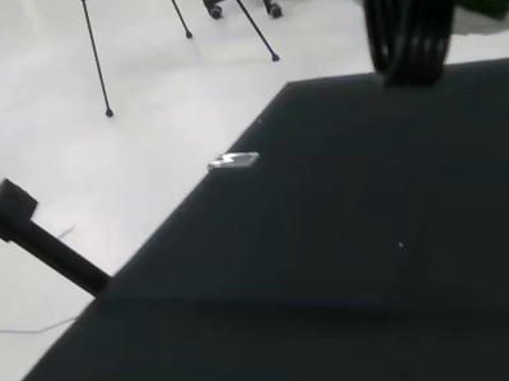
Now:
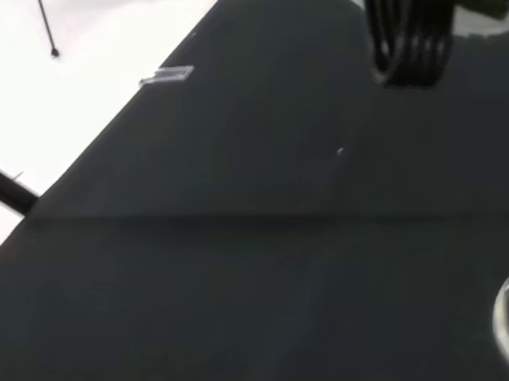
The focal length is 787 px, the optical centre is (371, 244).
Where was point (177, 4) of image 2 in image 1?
[229, 70]
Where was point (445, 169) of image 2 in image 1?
[502, 270]
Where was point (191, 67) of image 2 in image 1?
[256, 154]
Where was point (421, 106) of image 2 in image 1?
[479, 204]
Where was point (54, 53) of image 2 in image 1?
[109, 113]
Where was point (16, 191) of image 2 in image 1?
[89, 270]
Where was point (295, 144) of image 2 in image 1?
[356, 236]
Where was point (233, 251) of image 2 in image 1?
[296, 342]
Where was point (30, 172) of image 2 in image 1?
[81, 229]
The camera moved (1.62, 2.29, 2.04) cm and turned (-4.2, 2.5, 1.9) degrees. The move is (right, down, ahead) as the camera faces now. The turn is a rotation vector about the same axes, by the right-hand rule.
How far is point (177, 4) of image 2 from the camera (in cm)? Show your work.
Same point in image 1: (229, 70)
Lens distortion: small
Without the rotation = (229, 70) rotated by (4.2, -2.5, -1.9) degrees = (183, 12)
Parallax in y = 12 − 4 = 8 px, too small to triangulate
Depth by eye ≈ 287.6 cm
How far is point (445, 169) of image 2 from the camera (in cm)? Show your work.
Same point in image 1: (502, 270)
Lens distortion: small
Without the rotation = (502, 270) rotated by (4.2, -2.5, -1.9) degrees = (467, 209)
Parallax in y = 209 − 169 = 40 px
Pixels from centre = 209 − 244 = -35 px
Depth = (focal length × move down − pixels from centre × move ahead) / parallax = (787 × 2.29 − (-35) × 2.04) / 40 = (1802.23 − (-71.4)) / 40 = 1873.63 / 40 = 46.8 cm
